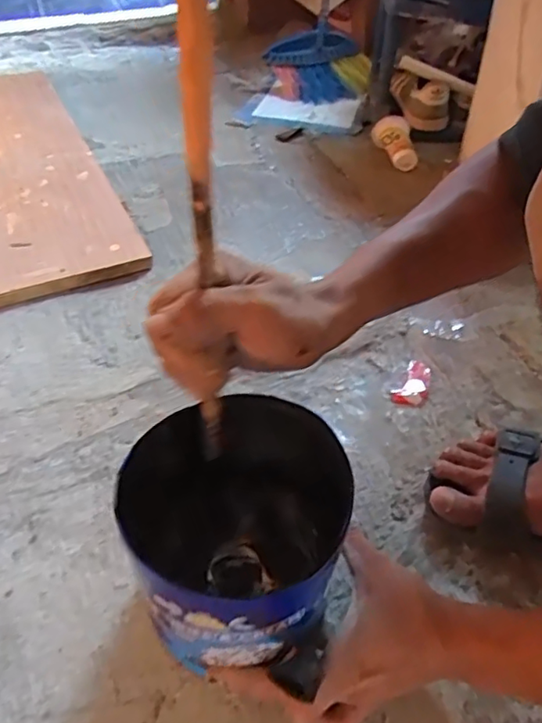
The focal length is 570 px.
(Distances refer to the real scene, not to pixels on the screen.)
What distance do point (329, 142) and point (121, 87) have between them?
0.541 meters

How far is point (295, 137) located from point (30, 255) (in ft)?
1.930

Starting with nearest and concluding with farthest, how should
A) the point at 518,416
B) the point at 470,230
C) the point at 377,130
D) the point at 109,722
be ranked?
the point at 470,230 → the point at 109,722 → the point at 518,416 → the point at 377,130

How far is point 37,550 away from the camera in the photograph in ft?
1.673

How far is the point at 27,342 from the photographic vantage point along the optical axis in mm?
637

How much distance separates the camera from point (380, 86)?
3.523 feet

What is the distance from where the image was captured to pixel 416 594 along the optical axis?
0.417 metres

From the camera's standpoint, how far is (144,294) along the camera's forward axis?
0.710 metres

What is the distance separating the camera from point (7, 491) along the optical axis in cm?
53.6

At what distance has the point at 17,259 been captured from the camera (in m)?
0.715

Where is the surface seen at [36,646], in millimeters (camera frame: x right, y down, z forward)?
(-178, 214, 462)

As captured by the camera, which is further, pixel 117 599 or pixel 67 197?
pixel 67 197

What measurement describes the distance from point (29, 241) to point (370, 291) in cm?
55.6

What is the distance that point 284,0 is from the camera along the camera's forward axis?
1.442 meters

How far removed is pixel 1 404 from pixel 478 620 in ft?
1.524

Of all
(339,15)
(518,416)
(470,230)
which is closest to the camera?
(470,230)

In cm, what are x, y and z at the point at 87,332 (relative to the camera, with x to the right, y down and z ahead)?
(-21.0, -3.6, 65.5)

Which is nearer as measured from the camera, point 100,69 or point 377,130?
point 377,130

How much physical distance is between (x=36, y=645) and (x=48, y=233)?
0.502 m

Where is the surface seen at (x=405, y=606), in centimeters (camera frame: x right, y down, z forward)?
(9.4, 16.7, 41.2)

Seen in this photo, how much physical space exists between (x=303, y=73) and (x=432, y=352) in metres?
0.901

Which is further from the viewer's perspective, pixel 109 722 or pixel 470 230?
pixel 109 722

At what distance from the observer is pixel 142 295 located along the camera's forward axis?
70.8 cm
